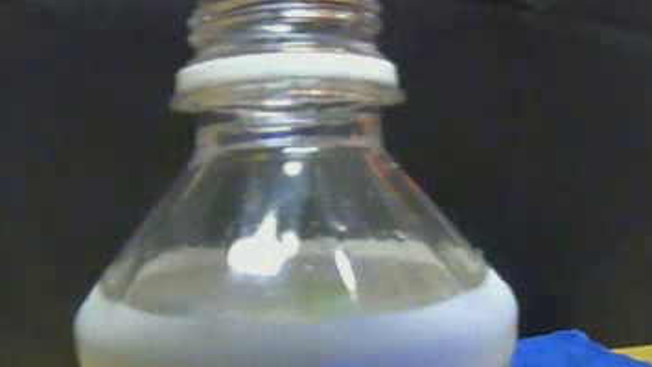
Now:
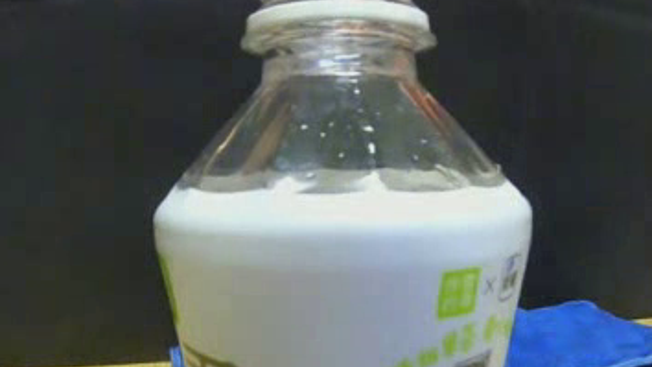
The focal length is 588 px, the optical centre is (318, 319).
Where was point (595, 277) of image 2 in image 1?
[587, 304]
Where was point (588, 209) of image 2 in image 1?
[582, 236]
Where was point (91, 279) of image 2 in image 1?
[67, 294]
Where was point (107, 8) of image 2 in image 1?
[91, 12]
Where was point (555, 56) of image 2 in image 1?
[557, 76]
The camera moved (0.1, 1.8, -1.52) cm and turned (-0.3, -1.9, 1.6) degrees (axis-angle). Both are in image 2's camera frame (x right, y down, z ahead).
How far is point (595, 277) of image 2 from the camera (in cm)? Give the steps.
Same point in image 1: (587, 304)
Lens distortion: too large to triangulate
Estimated depth ~ 44.6 cm
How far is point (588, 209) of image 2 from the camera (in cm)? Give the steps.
Same point in image 1: (582, 236)
Lens distortion: too large to triangulate
Estimated depth ~ 42.0 cm
